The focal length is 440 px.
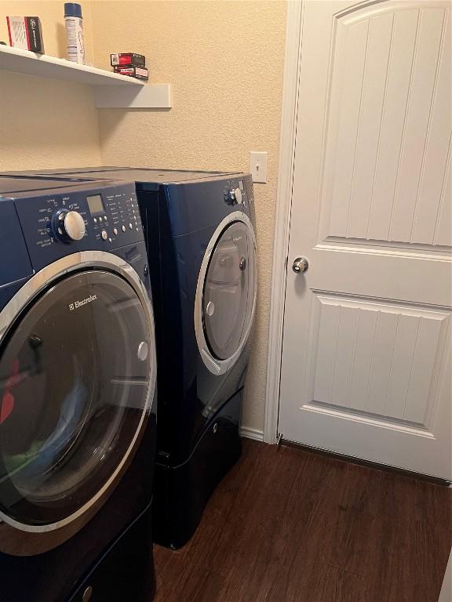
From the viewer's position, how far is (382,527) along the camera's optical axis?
1.69 metres

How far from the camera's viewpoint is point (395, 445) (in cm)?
195

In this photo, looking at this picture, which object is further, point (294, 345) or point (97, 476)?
point (294, 345)

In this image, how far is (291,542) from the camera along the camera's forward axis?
162 centimetres

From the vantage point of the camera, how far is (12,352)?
74 cm

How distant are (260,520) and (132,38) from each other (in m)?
2.01

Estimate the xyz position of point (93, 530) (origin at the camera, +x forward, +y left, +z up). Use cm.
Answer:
(104, 31, -54)

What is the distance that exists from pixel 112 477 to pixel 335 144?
1369 mm

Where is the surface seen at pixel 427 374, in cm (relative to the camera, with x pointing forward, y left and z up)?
(181, -83, -30)

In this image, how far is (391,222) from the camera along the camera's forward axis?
1.68 m

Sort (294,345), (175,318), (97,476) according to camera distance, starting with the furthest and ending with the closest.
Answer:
(294,345)
(175,318)
(97,476)

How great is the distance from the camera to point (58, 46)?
5.57 ft

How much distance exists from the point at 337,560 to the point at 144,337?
1.11m

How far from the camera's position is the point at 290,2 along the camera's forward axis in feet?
5.14

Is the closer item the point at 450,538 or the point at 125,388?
the point at 125,388

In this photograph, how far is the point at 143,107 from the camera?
6.21ft

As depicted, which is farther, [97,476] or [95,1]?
[95,1]

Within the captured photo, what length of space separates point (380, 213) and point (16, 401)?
55.6 inches

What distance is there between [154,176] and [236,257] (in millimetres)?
404

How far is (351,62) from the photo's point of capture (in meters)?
1.56

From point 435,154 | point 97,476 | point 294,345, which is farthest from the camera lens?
point 294,345

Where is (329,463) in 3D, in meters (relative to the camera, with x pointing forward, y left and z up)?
(2.03, -0.48, -0.75)

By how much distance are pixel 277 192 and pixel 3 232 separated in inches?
49.3
